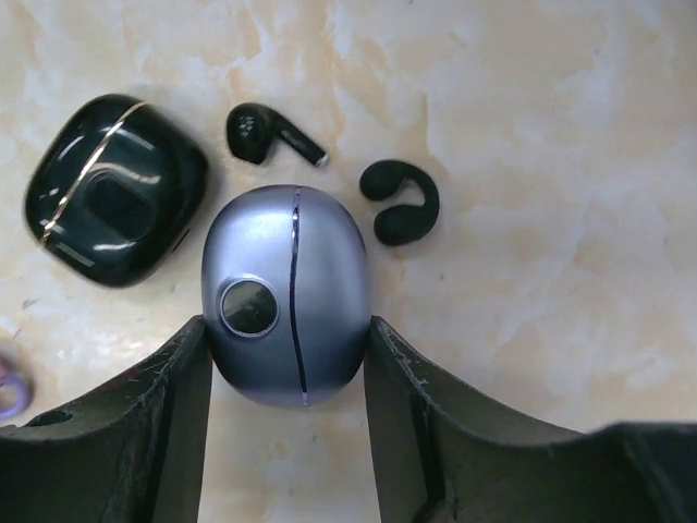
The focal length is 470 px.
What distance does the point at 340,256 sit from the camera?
0.124m

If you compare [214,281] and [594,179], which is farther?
[594,179]

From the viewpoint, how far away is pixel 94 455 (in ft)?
0.163

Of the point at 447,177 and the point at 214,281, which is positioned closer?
the point at 214,281

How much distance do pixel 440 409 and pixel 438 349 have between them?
8.2 centimetres

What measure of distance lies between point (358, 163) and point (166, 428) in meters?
0.101

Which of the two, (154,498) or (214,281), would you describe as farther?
(214,281)

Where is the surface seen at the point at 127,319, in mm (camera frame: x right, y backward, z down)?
(-75, -152, 20)

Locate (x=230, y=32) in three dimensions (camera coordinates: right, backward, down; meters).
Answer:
(-0.037, -0.142, -0.071)

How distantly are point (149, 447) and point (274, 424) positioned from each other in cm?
9.9

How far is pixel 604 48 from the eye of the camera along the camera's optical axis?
0.152 m

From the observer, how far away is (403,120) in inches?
5.91

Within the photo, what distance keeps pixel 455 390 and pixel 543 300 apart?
0.273ft

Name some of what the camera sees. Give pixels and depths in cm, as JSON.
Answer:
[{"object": "charging case", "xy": [289, 286], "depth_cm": 12.0}]

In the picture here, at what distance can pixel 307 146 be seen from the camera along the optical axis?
5.71 inches

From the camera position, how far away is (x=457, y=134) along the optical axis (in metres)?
0.152

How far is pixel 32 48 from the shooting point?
0.452 ft

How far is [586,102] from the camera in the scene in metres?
0.154
